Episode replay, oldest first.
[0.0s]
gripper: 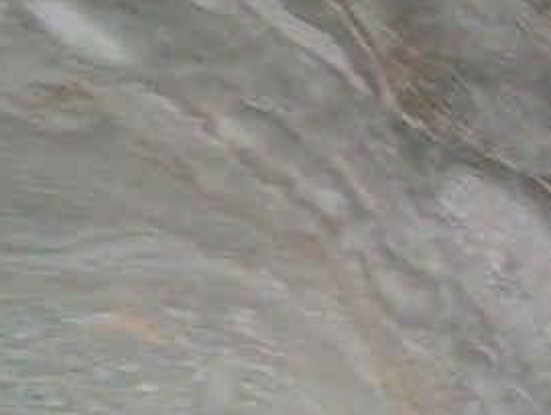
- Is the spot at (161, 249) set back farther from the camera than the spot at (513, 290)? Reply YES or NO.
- NO.
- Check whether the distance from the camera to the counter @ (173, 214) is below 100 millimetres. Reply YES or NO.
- NO.
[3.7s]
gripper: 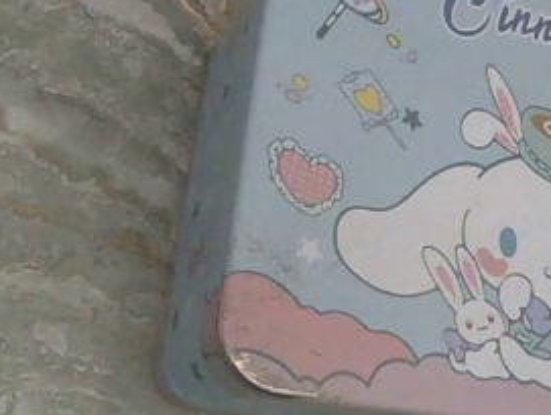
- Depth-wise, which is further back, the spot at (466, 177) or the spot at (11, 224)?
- My answer is the spot at (11, 224).
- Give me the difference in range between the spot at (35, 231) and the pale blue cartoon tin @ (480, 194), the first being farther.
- The gap is 37 millimetres.
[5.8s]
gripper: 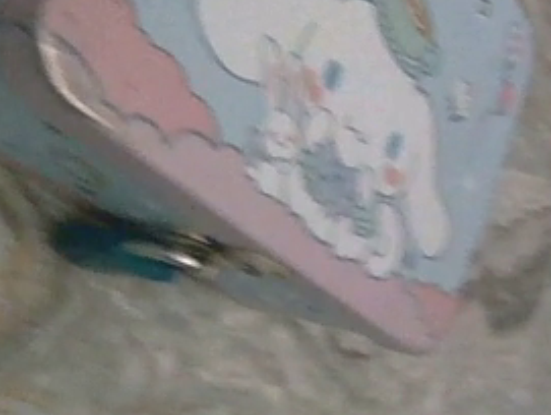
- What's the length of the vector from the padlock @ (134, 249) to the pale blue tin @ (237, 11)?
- Approximately 75 millimetres.
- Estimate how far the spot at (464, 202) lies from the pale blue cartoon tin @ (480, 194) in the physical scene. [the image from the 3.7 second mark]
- It's about 6 millimetres.
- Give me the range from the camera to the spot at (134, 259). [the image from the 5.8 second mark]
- Around 220 millimetres.
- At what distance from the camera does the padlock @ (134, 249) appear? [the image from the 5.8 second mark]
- That's 218 millimetres.
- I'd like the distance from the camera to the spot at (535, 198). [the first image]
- Somewhere near 313 millimetres.
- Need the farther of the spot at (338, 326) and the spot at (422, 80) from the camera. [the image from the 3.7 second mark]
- Probably the spot at (422, 80).
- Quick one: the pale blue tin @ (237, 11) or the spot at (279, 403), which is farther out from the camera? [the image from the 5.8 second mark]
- the spot at (279, 403)
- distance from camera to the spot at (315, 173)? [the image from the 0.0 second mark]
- Its depth is about 279 millimetres.
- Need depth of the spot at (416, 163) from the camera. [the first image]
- That's 296 millimetres.
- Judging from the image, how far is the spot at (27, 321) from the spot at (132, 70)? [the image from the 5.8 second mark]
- Roughly 105 millimetres.
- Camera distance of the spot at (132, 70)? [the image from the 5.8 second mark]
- Close to 153 millimetres.
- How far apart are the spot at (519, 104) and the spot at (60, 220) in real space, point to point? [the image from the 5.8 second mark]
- Close to 161 millimetres.
